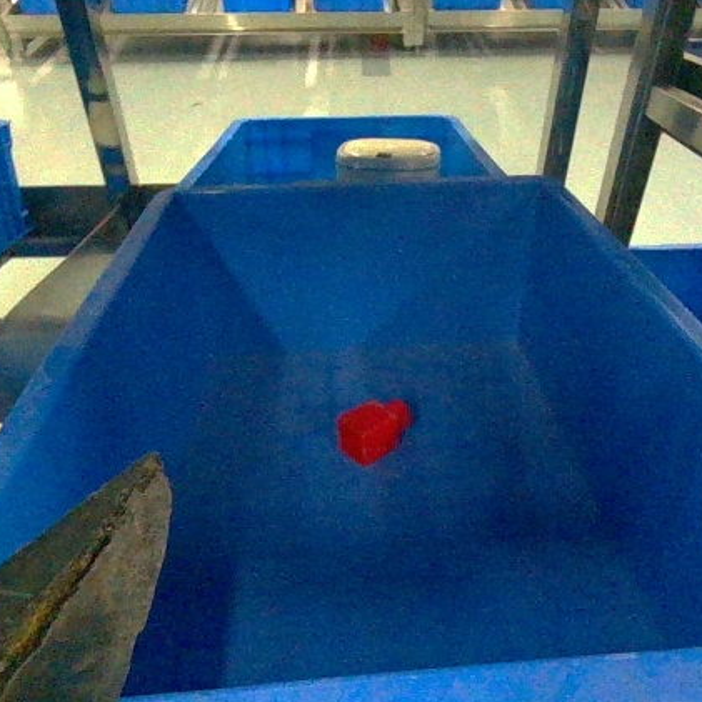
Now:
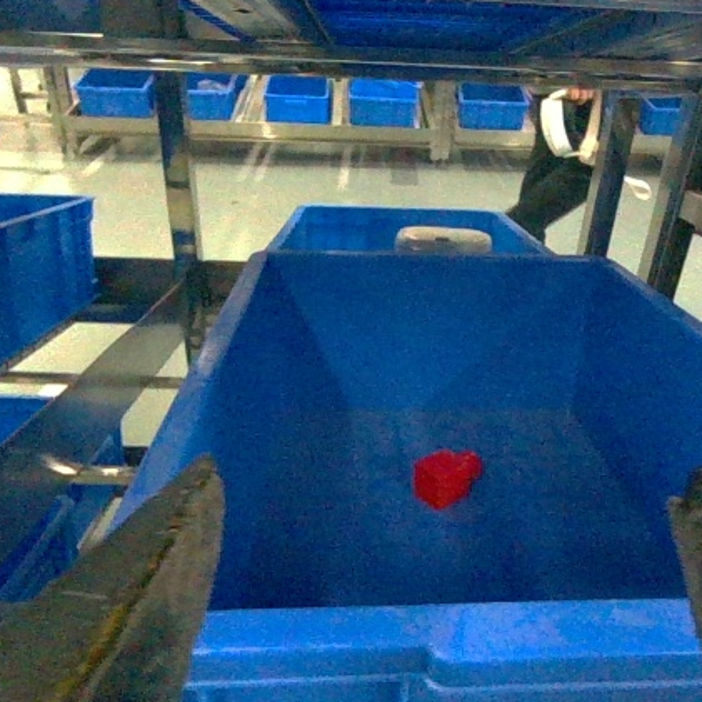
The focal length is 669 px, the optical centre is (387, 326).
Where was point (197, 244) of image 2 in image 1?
[128, 167]
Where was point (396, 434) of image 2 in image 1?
[329, 379]
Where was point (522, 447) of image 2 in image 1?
[462, 388]
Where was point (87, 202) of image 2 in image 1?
[4, 127]
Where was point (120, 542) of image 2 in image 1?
on the gripper
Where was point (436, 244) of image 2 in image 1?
[378, 160]
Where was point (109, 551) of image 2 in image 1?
on the gripper
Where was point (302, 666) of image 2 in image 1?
out of view
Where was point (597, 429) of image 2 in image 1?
[541, 365]
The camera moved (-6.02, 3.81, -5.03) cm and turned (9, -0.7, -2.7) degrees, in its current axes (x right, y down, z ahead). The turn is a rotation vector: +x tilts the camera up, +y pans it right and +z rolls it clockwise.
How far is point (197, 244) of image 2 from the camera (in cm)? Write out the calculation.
In image 1: (128, 167)
Lens distortion: small
Without the rotation = (128, 167) rotated by (-9, 0.7, 2.7) degrees = (149, 264)
Disparity in x = 149 - 197 = -48 px
Pixels from centre = 149 - 387 = -238 px
Depth = (focal length · move right - pixels from centre · move ahead) / disparity = (669 · (-6.02) - (-238) · (-5.03)) / (-48) = (-4027.38 - 1197.14) / (-48) = -5224.52 / (-48) = 108.8 cm
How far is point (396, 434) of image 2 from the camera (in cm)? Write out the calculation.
In image 1: (329, 379)
Lens distortion: small
Without the rotation = (329, 379) rotated by (-9, 0.7, 2.7) degrees = (331, 484)
Disparity in x = 331 - 396 = -65 px
Pixels from centre = 331 - 387 = -56 px
Depth = (focal length · move right - pixels from centre · move ahead) / disparity = (669 · (-6.02) - (-56) · (-5.03)) / (-65) = (-4027.38 - 281.68) / (-65) = -4309.06 / (-65) = 66.3 cm
